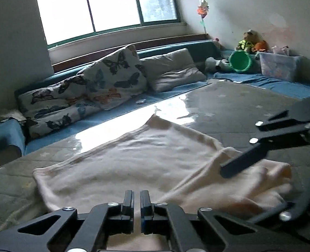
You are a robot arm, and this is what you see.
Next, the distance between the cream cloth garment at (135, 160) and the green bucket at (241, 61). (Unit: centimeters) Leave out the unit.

208

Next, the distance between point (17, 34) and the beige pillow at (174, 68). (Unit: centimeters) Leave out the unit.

155

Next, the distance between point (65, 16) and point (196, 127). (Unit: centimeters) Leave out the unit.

255

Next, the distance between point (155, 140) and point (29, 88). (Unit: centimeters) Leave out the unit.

166

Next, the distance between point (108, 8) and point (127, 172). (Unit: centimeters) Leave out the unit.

274

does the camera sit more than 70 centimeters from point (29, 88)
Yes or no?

Yes

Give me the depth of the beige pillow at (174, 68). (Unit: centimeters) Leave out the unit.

199

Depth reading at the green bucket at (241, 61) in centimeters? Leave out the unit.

200

